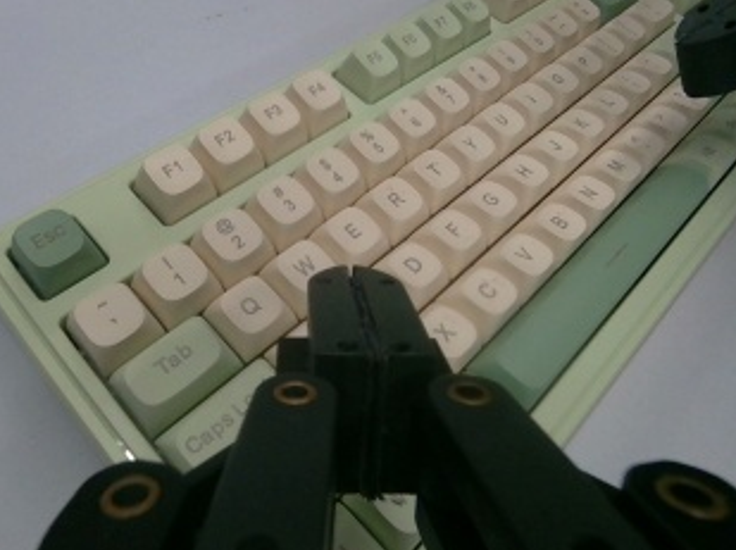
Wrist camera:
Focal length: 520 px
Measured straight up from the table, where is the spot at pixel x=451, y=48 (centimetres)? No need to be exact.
3

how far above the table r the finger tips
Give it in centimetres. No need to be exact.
5

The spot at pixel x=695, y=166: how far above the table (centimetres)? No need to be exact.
3

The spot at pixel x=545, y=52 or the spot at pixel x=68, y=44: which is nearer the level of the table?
spot at pixel x=68, y=44

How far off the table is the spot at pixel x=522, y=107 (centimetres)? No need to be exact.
3

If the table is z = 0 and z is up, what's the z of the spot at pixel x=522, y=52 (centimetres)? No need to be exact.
3

